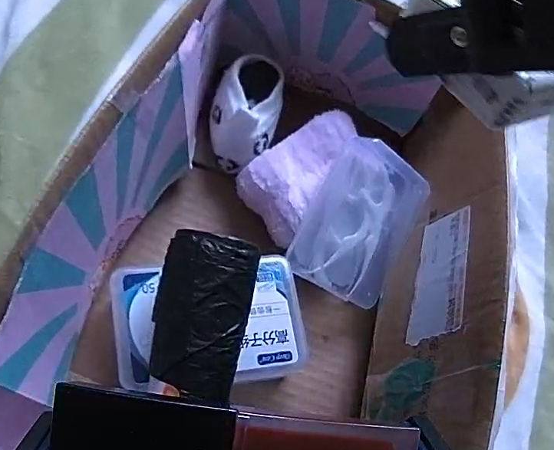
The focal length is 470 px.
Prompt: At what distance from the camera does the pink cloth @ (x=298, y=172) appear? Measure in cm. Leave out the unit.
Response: 27.3

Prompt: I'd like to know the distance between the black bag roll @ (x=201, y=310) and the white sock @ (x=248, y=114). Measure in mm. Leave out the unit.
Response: 129

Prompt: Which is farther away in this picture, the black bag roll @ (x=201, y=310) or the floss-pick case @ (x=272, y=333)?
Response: floss-pick case

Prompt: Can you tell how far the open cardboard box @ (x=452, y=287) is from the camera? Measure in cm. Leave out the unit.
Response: 21.0

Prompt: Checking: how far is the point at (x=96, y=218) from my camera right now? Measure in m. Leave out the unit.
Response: 0.196

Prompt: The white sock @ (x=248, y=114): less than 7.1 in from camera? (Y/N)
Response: N.

